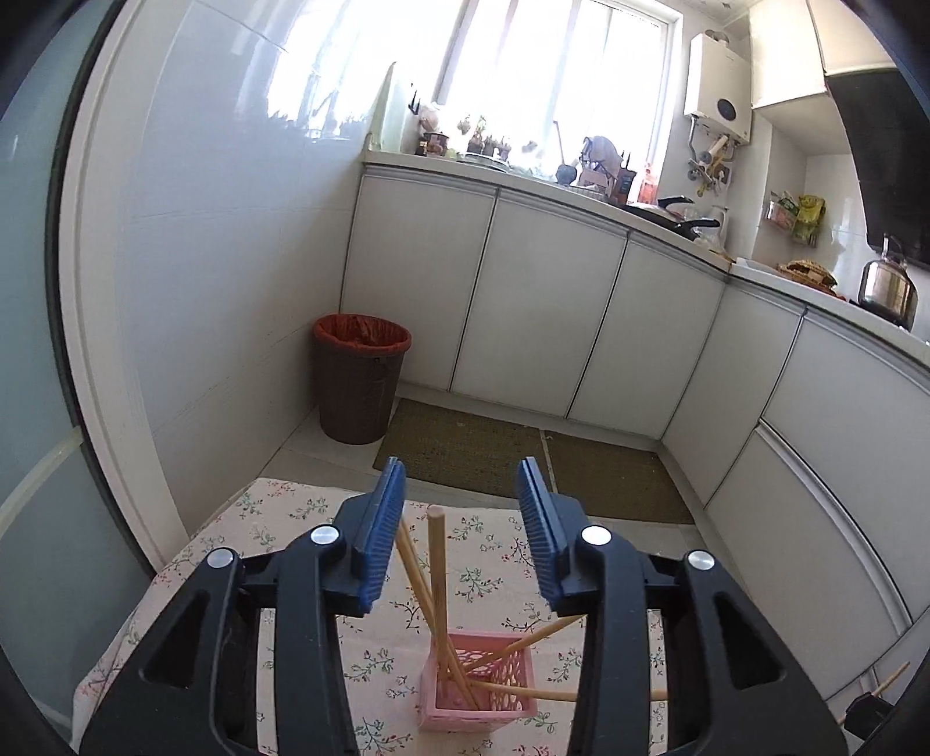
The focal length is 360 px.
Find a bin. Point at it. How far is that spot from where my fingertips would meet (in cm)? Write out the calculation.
Where the fingertips would meet: pixel (464, 473), depth ≈ 13.1 cm
Bin: pixel (361, 385), depth ≈ 86.5 cm
Forward = object depth - fingertip depth = 86.5 - 13.1 = 73.4 cm
Right of the fingertips ≈ -25.6 cm
Down from the fingertips ≈ -2.2 cm
Distance = √(forward² + right² + down²) = √(73.4² + (-25.6)² + (-2.2)²) = 77.8 cm
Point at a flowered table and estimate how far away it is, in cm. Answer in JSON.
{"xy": [280, 524], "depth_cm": 36.9}
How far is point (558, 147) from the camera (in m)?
1.331
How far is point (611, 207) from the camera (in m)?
0.876
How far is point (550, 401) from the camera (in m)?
1.165
